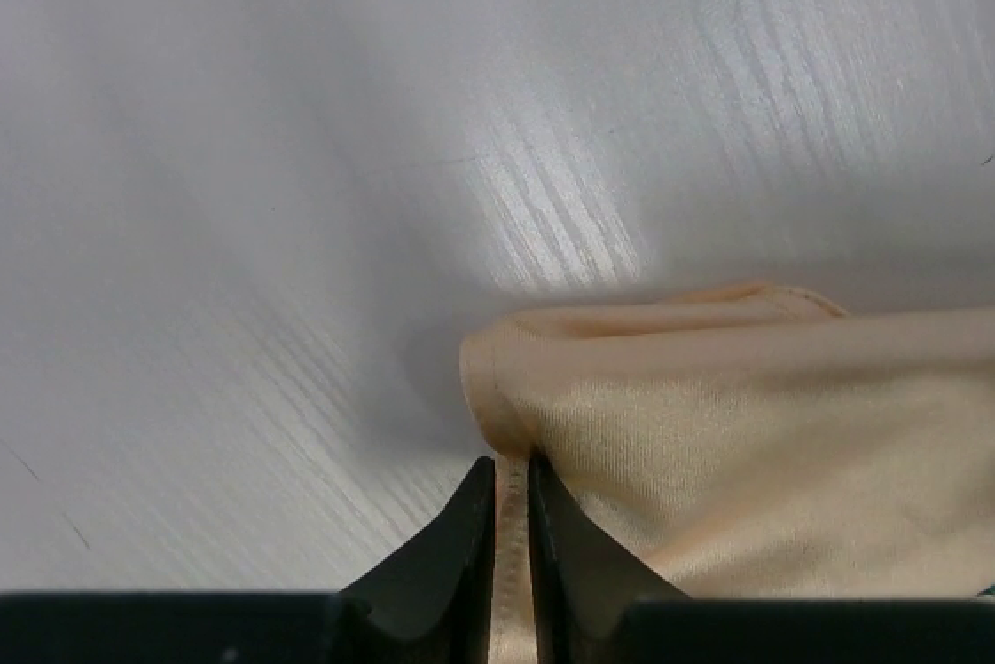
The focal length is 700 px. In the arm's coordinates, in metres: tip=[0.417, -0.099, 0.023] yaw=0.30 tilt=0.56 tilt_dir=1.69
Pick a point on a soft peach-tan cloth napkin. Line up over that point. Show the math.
Soft peach-tan cloth napkin: pixel (768, 442)
Spot straight below the gripper: (505, 463)
Offset right in the image ≈ 0.054 m
Offset up in the image ≈ 0.008 m
Image right, in the arm's axes = (cos(yaw), sin(yaw)) = (cos(0.30), sin(0.30)) = (0.955, 0.296)
Image up, in the arm's axes = (-sin(yaw), cos(yaw)) = (-0.296, 0.955)
Move = offset right · image right + offset up · image up = 0.054 · (0.955, 0.296) + 0.008 · (-0.296, 0.955) = (0.049, 0.024) m
New position = tip + move = (0.417, -0.099) + (0.049, 0.024) = (0.466, -0.075) m
Length of the move = √(0.049² + 0.024²) = 0.055 m
Lined up already (within 0.02 m)? 0.055 ≥ 0.02, so no
